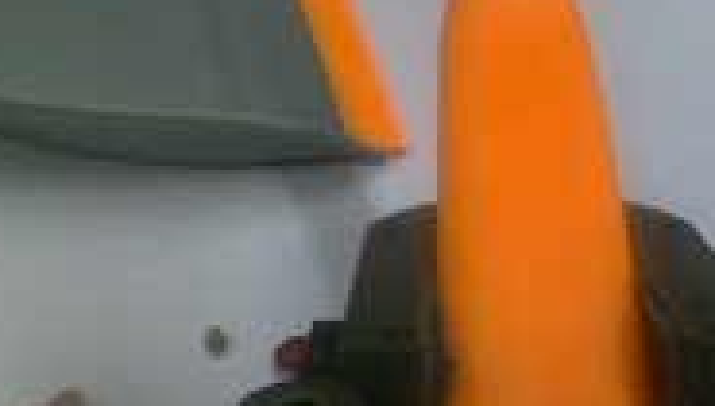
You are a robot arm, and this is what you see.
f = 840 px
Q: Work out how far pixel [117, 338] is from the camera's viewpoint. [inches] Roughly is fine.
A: approximately 7 inches
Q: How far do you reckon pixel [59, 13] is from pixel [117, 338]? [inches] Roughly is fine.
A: approximately 4 inches
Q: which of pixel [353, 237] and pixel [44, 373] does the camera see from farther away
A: pixel [353, 237]
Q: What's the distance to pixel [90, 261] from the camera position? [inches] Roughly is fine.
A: approximately 7 inches
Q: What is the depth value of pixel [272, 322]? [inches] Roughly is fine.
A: approximately 7 inches
